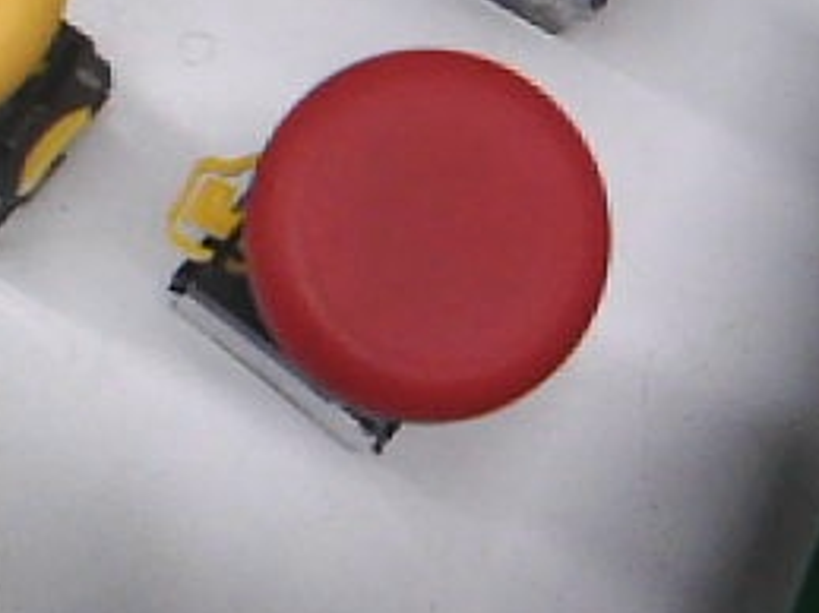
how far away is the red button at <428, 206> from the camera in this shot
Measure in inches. 6.2in
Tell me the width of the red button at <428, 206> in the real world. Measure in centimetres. 3.8cm
